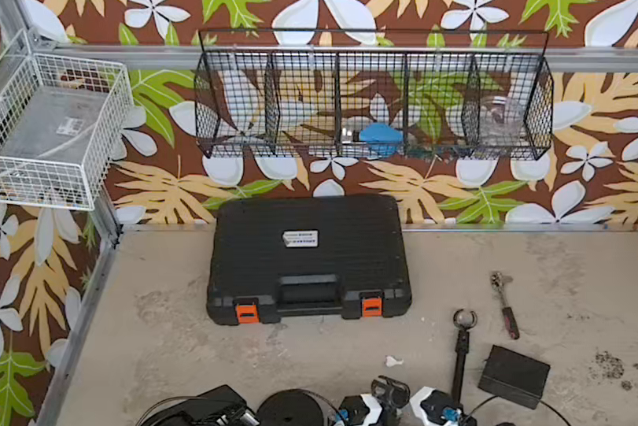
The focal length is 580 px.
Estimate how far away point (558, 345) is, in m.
1.051
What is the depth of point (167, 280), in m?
1.152
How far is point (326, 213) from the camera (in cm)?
119.1
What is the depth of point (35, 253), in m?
0.993
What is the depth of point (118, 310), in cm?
111.5
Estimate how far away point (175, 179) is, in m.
1.179
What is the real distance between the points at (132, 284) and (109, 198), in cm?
20.1
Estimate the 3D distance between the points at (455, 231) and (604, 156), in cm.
32.7
